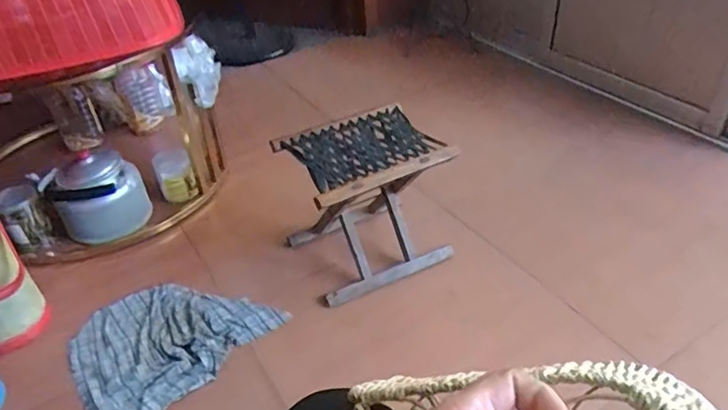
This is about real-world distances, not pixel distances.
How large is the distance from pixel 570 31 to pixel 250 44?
47.42 inches

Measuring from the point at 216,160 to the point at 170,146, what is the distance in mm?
126

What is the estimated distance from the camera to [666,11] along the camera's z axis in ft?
5.361

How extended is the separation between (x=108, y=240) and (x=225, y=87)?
641 millimetres

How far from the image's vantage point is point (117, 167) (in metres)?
1.325

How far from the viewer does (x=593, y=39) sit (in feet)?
6.063

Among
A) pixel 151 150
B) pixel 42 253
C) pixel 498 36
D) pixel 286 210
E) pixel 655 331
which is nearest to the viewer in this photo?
pixel 655 331

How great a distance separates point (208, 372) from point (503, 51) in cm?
164.8

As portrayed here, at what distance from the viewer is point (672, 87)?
1647 millimetres

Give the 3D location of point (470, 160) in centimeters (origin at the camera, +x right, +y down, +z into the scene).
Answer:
(29.0, -12.2, 149.2)

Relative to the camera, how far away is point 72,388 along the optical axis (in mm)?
1043

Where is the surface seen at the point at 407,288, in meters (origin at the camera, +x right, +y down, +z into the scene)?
(0.096, 0.183, 1.201)

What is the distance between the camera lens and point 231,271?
51.40 inches

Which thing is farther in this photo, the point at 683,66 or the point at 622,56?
the point at 622,56

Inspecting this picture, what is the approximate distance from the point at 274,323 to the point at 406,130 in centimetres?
50.1

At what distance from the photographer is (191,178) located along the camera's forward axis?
146.4 cm

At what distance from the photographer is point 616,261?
1243 mm

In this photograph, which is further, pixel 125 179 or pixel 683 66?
pixel 683 66

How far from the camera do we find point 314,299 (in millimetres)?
1200

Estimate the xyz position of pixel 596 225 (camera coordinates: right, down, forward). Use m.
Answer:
(0.566, 0.051, 1.332)

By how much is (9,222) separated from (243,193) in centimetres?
59.3

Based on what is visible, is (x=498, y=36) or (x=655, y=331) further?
(x=498, y=36)

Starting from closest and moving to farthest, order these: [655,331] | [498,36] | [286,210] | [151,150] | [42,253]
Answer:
[655,331] → [42,253] → [151,150] → [286,210] → [498,36]
